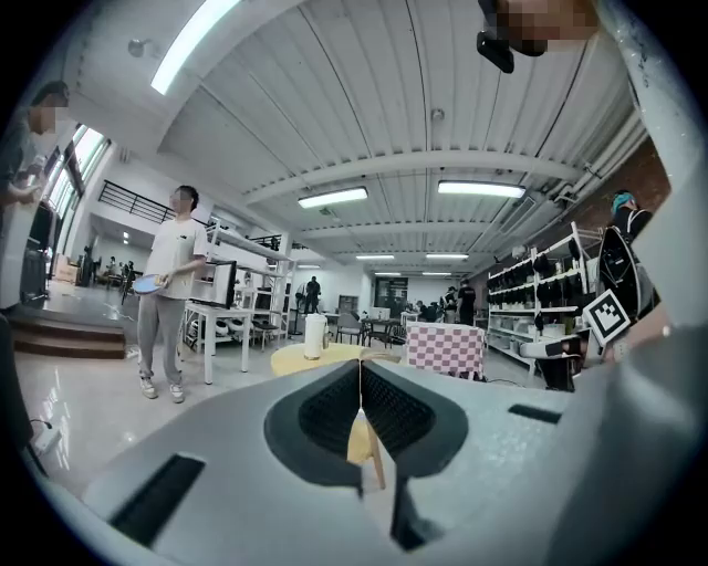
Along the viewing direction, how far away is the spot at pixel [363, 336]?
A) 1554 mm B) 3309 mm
B
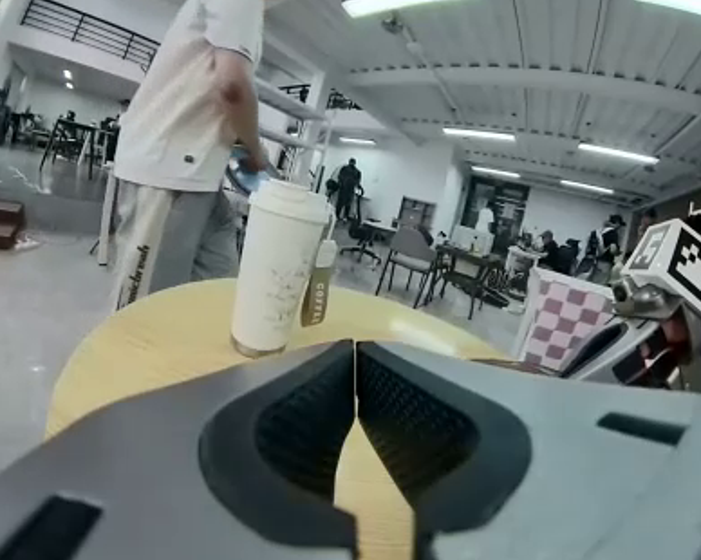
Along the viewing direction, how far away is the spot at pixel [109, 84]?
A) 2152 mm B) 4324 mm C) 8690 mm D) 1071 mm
B
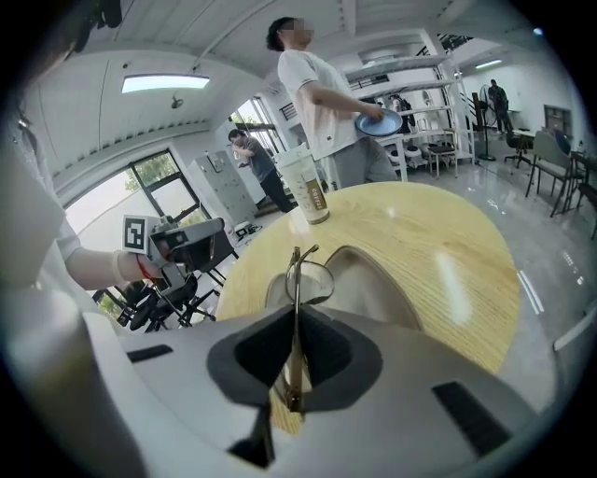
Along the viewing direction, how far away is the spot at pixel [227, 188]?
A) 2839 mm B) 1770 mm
A
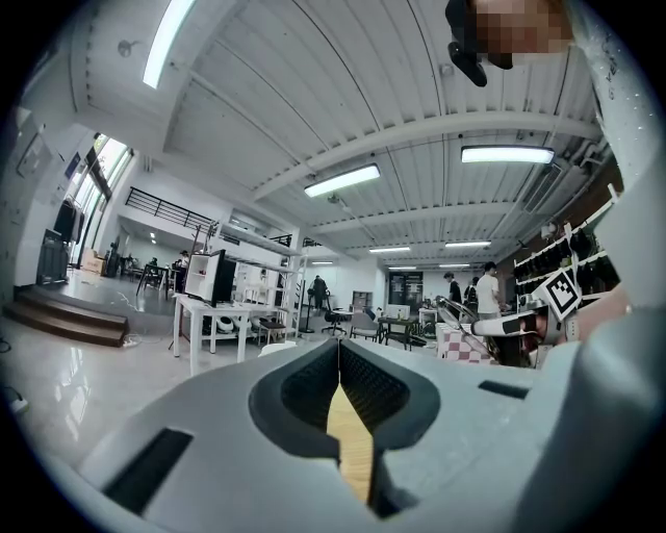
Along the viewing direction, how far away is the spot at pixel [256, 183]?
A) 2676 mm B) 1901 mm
A
